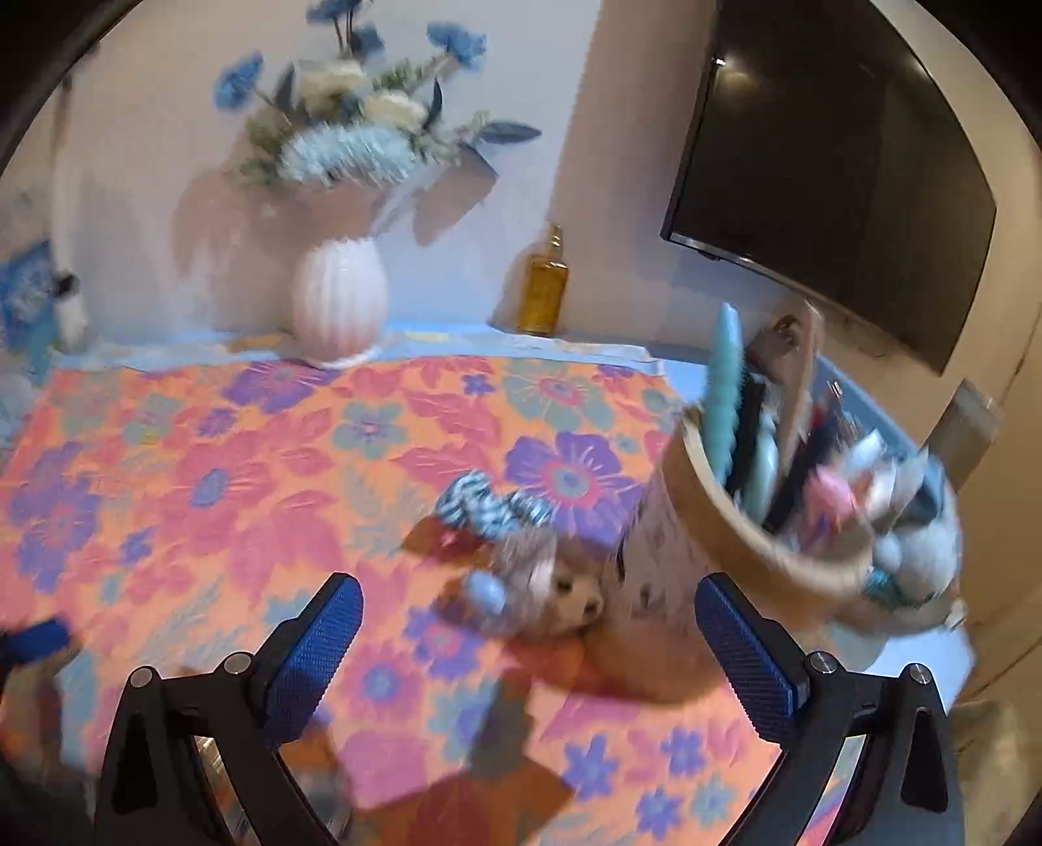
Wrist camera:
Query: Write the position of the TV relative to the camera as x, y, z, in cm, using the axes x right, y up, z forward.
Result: (27.6, 28.9, 30.0)
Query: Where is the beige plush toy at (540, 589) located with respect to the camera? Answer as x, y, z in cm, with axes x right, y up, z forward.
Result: (0.7, -5.6, 17.1)
